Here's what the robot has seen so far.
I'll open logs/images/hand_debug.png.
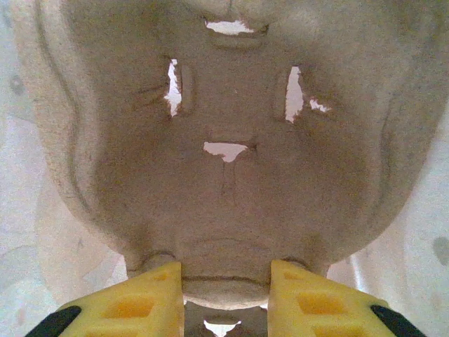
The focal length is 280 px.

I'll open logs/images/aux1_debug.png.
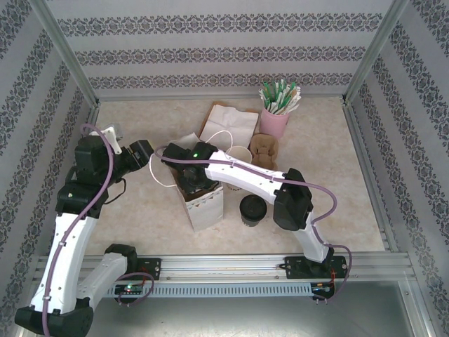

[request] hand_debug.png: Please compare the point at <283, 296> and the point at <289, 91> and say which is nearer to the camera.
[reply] the point at <283, 296>
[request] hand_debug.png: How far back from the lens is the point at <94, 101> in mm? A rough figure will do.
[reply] 79 mm
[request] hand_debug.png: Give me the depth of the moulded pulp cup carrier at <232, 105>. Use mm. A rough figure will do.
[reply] 114 mm
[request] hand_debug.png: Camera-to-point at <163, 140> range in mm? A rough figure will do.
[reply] 110 mm
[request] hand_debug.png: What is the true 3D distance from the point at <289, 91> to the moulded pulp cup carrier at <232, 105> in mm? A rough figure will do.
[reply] 24 mm
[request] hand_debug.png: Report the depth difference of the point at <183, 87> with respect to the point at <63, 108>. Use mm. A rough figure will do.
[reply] 33 mm
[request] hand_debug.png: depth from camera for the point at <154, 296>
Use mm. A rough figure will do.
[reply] 69 mm
